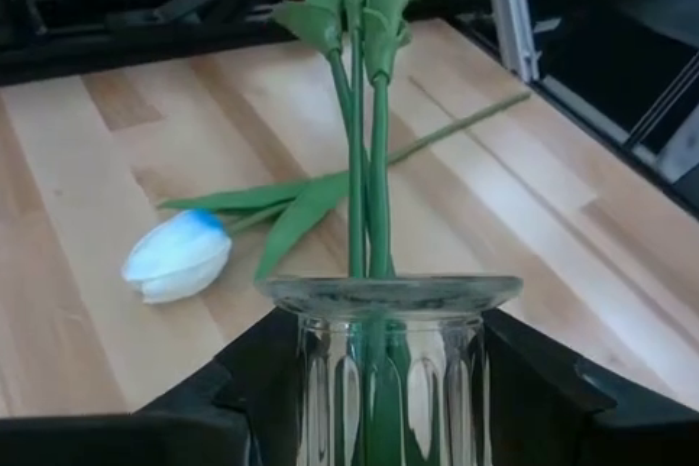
[INFO] width of the white tulip at pixel <177, 255>: 4.4 centimetres
[INFO] the white tulip at pixel <177, 255> depth estimate: 18.9 centimetres
